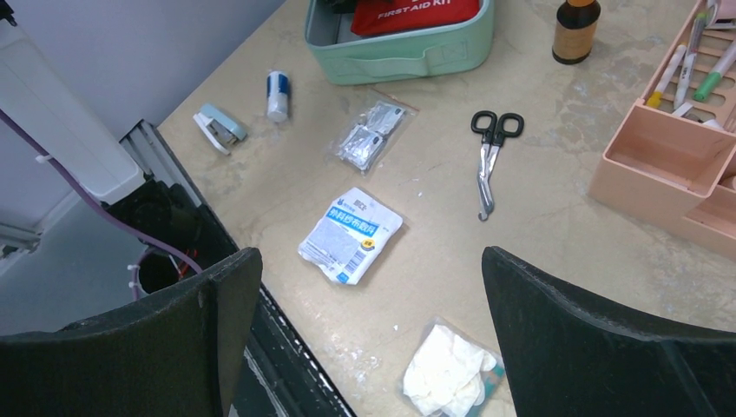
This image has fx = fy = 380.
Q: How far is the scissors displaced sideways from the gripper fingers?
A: right: 15.1 cm
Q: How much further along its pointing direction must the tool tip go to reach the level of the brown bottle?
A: 35.5 cm
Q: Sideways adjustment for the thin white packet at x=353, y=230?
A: left: 2.5 cm
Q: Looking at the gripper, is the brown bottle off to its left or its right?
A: right
